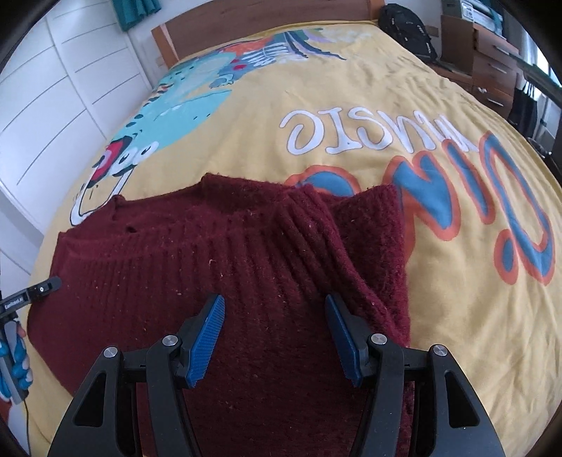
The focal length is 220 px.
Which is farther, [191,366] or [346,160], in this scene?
[346,160]

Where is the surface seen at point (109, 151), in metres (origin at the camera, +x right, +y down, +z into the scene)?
(-0.488, -0.258, 0.454)

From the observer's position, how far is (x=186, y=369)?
6.0 centimetres

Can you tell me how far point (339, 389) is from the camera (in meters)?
0.085

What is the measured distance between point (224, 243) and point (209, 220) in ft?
0.106

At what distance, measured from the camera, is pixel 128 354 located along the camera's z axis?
6.3 centimetres

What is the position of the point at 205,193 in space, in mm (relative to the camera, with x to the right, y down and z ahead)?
(-68, -44, 197)

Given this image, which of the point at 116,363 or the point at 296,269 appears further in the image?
the point at 296,269

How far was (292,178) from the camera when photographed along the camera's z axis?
20.4 centimetres

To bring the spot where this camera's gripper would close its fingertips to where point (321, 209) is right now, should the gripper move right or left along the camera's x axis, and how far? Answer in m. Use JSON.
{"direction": "right", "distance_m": 0.026}

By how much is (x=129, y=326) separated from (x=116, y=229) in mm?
142

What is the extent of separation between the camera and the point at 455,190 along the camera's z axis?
0.150m

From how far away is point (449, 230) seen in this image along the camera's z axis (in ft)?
0.439

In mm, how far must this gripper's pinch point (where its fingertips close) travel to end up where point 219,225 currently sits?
67

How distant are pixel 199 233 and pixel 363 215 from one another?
0.371ft

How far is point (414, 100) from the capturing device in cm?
27.3

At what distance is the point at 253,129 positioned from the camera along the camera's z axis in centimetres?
27.4

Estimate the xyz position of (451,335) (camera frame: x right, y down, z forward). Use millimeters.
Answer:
(115, 63, 97)

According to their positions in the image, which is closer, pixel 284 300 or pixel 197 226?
pixel 284 300

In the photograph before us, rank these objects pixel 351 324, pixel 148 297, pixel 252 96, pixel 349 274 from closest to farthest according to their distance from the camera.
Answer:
pixel 351 324
pixel 349 274
pixel 148 297
pixel 252 96

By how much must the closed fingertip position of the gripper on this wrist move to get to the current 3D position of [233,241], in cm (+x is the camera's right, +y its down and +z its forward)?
(-2.9, -3.6, 1.0)

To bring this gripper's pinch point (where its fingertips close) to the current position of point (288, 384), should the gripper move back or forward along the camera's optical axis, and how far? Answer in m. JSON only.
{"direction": "back", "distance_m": 0.037}

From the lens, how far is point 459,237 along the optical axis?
0.422 ft

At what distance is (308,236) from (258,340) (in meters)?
0.063

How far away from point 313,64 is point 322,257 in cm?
63.6

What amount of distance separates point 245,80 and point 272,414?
671mm

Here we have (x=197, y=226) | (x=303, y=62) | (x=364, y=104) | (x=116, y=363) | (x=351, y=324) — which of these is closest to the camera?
(x=116, y=363)
